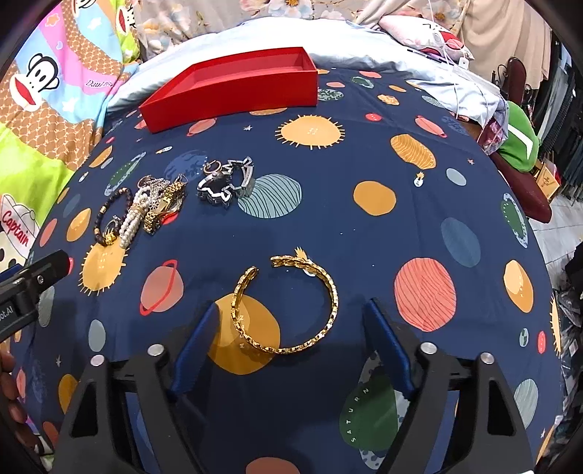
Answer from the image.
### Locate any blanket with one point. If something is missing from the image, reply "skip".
(364, 226)

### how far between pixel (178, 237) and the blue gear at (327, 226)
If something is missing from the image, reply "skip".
skip

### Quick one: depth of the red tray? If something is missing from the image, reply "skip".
~21.9 cm

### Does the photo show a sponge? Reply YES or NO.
NO

